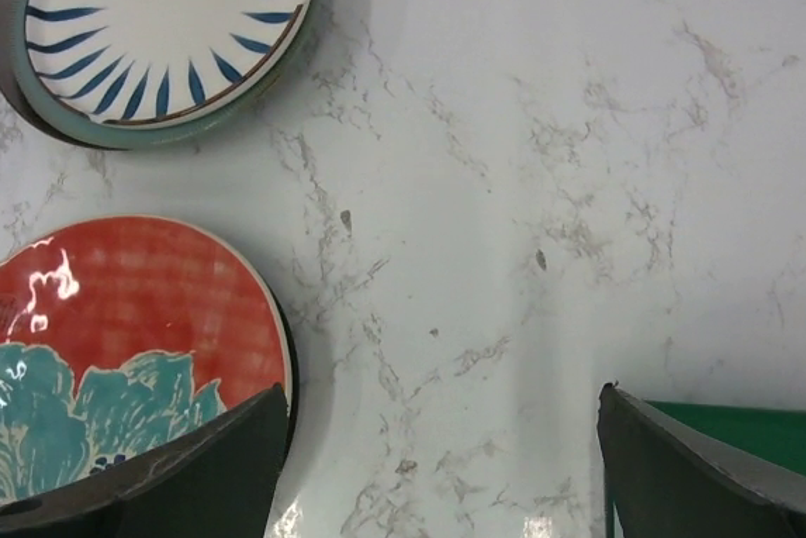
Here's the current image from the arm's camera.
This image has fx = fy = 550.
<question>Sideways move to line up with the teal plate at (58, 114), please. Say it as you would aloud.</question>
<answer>Left by twenty-five centimetres</answer>
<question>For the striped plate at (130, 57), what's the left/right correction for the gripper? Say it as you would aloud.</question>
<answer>Left by twenty centimetres</answer>
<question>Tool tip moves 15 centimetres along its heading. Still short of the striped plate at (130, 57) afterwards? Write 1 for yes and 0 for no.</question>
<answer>1</answer>
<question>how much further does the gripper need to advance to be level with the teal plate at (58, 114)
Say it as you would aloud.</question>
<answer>Twenty-five centimetres</answer>
